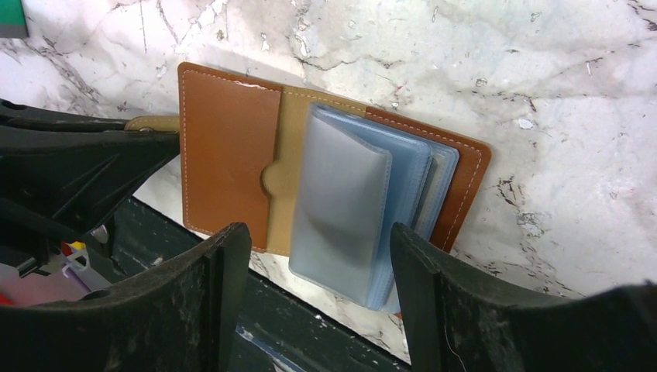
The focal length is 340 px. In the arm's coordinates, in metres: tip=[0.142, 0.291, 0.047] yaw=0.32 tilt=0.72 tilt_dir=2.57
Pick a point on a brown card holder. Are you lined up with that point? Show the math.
Brown card holder: pixel (242, 112)
Going straight down, the gripper lands at: (331, 220)
Gap right in the picture ~ -0.053 m
Gap up in the picture ~ 0.047 m
Picture right, in the arm's axes = (cos(yaw), sin(yaw)) = (cos(0.32), sin(0.32)) = (0.949, 0.315)
Picture up, in the arm's axes = (-sin(yaw), cos(yaw)) = (-0.315, 0.949)
Move = gap right * picture right + gap up * picture up = -0.053 * (0.949, 0.315) + 0.047 * (-0.315, 0.949) = (-0.065, 0.028) m
Target = tip + move = (0.142, 0.291) + (-0.065, 0.028) = (0.077, 0.319) m
Distance to move = sqrt((-0.065)**2 + 0.028**2) = 0.071 m
Lined up (within 0.02 m)? 0.071 >= 0.02, so no
